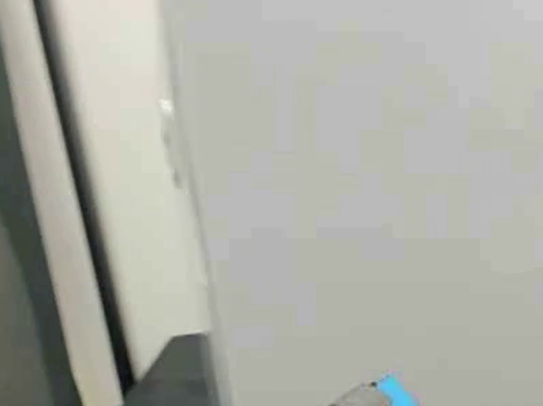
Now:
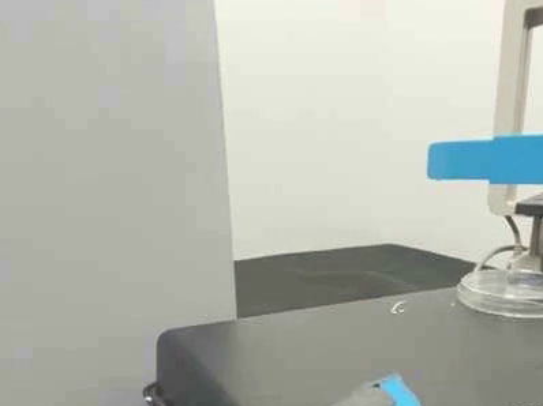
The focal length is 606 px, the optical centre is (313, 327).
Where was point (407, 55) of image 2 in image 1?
out of view
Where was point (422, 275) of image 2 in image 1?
out of view
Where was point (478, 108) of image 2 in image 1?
out of view
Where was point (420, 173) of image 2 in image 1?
out of view
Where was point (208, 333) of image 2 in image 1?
out of view
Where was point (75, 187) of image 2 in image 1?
out of view
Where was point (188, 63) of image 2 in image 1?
out of view
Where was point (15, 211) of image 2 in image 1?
[476, 256]
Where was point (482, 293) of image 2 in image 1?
out of view
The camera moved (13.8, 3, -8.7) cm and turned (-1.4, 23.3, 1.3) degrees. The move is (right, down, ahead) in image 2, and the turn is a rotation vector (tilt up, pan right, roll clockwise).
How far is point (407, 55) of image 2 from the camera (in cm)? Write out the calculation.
Same point in image 1: out of view, so can't triangulate
Estimated depth ~ 125.7 cm
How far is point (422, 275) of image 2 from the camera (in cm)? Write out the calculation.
Same point in image 1: out of view, so can't triangulate
Estimated depth ~ 107.9 cm
